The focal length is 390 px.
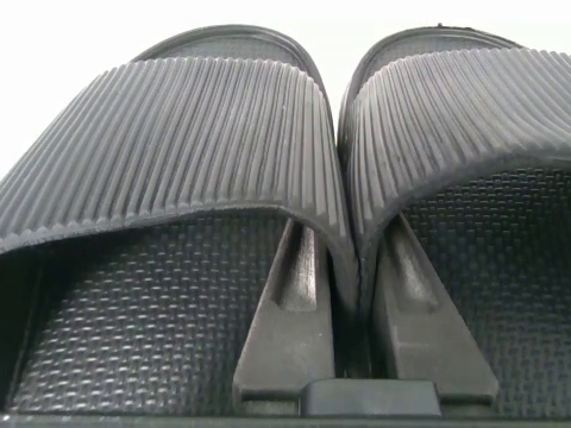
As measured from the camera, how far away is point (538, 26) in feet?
0.85

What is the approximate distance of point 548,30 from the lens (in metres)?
0.26

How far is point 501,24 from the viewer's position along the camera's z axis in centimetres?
26.3

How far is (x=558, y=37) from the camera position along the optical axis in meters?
0.26
